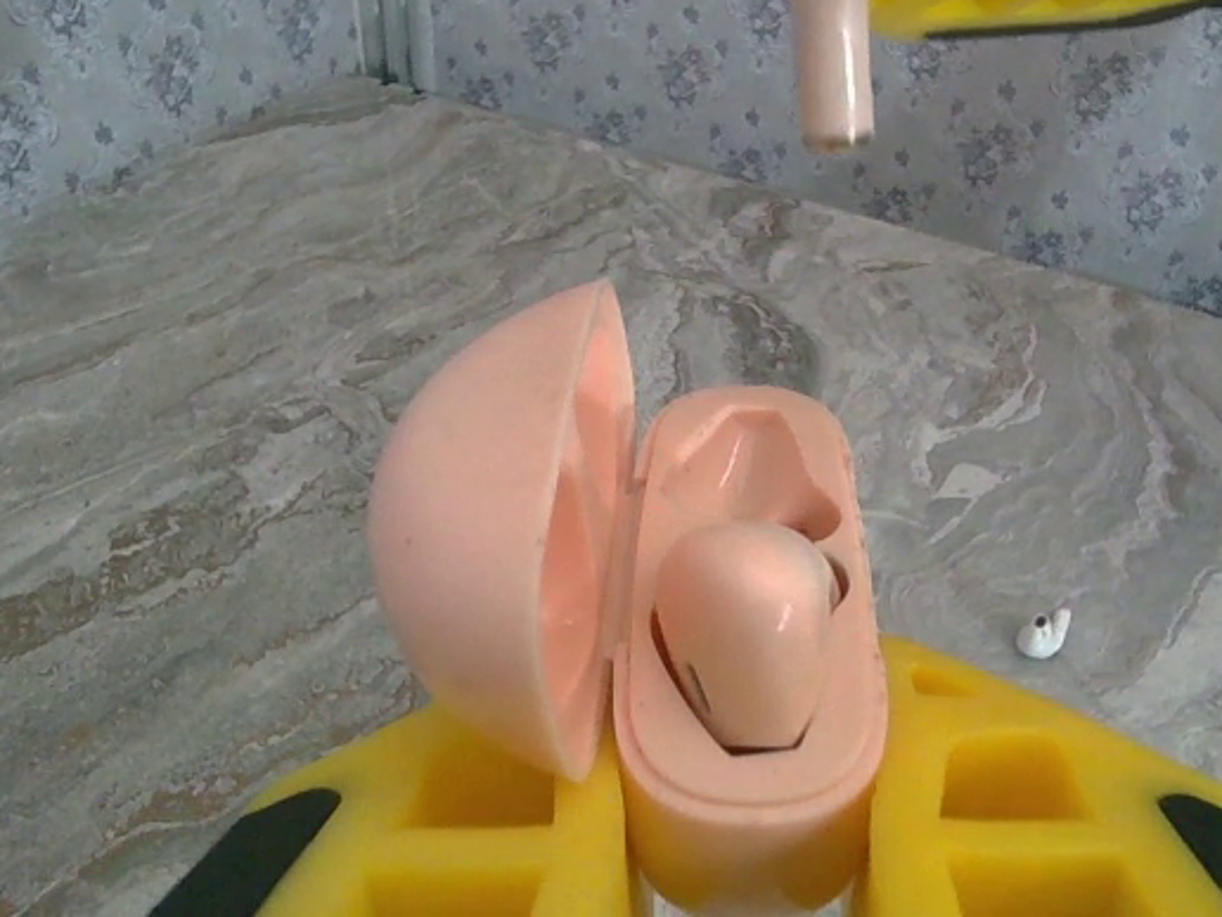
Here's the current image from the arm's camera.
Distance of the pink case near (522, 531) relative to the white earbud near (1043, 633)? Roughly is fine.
Approx. 34cm.
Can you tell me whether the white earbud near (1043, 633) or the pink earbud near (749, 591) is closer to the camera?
The pink earbud.
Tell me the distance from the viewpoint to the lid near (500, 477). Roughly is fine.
Approx. 6cm.
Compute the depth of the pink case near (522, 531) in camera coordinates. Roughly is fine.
Approx. 5cm.
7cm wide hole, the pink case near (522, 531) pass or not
Yes.
